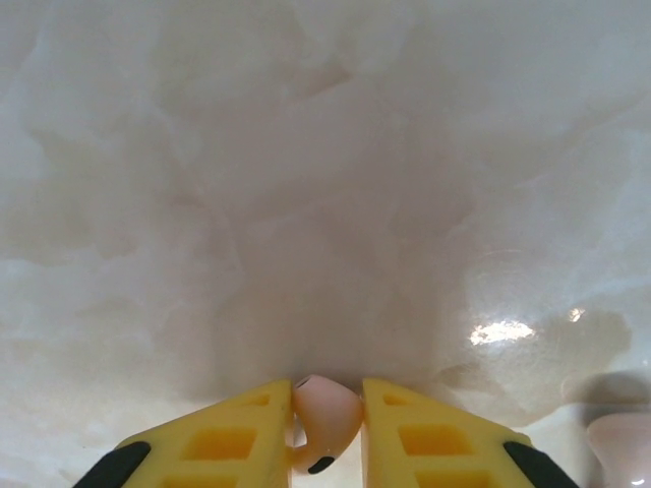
Input: From where this photo was taken, how far away is the pinkish earbud at x=328, y=415? Report lengths in centimetres.
Output: 8.4 centimeters
Input: The surface at x=161, y=452 is how far from the camera? Report lengths in centimetres.
Output: 6.1 centimeters
Input: Estimate how far from the lens the surface at x=96, y=383 is. Report lengths in centimetres.
Output: 9.8 centimeters
Input: Say how far the pinkish earbud at x=328, y=415 is from the surface at x=219, y=172. Report lengths in centimetres.
Output: 5.5 centimeters
